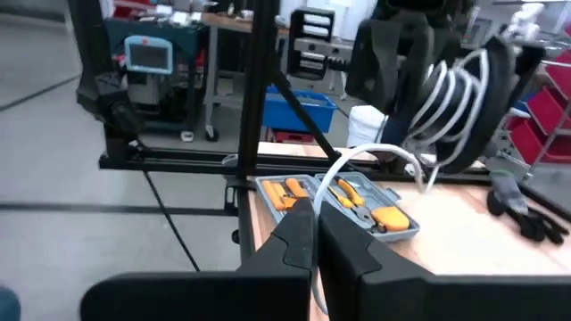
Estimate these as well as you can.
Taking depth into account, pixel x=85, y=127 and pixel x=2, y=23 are 4.6 m apart.
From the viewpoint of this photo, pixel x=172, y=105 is 2.5 m away.
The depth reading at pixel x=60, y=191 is 1.6 m.
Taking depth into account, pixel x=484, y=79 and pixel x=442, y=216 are 0.5 m apart.
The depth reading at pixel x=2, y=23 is 4.8 m.
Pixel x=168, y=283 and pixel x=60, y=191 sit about 2.0 m from each other.
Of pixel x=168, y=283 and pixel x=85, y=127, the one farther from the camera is pixel x=85, y=127.
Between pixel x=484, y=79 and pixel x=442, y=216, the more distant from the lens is pixel x=442, y=216.
